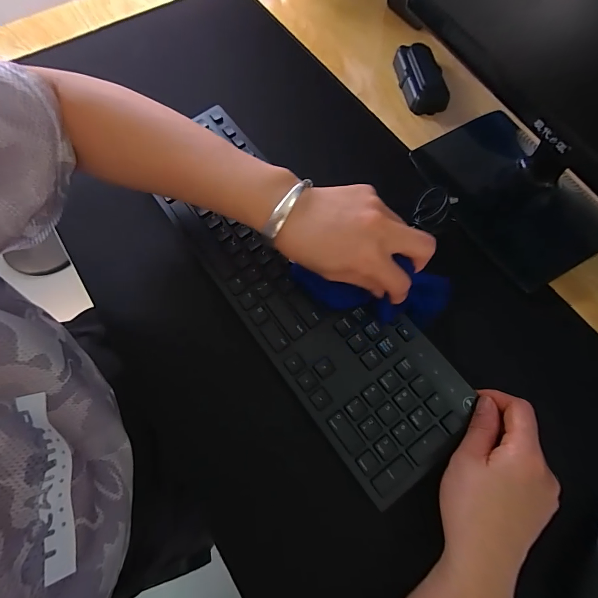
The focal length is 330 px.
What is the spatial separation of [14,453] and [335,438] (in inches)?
8.71

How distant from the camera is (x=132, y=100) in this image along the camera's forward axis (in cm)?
27.7

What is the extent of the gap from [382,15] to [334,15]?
0.074m

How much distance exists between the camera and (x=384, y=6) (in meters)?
0.518

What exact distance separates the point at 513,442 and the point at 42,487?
1.073ft

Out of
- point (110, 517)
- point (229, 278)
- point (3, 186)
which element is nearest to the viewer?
point (3, 186)

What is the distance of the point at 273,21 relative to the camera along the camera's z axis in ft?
1.619

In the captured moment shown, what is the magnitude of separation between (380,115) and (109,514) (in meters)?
0.505

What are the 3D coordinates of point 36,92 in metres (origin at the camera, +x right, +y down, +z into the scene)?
(-0.192, -0.151, 0.244)

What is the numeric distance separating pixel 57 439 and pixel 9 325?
3.34 inches

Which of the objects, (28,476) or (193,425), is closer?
(28,476)

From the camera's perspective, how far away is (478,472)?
23.8 cm

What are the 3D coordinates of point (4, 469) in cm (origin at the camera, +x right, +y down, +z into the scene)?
(-18.0, 10.4, 20.5)

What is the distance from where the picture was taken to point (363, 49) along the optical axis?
0.487 meters

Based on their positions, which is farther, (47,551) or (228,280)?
(228,280)

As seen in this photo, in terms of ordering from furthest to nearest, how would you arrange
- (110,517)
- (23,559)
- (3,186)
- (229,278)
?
(229,278) > (110,517) > (3,186) > (23,559)

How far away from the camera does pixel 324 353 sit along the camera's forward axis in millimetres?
305

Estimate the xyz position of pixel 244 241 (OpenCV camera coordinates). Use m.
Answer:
(-0.056, -0.059, 0.343)

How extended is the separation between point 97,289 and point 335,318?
0.254 m

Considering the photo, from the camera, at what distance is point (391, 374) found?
297mm

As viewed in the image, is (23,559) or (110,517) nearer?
(23,559)

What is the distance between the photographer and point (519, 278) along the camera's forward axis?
352mm

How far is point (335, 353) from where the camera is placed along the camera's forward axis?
0.305 meters
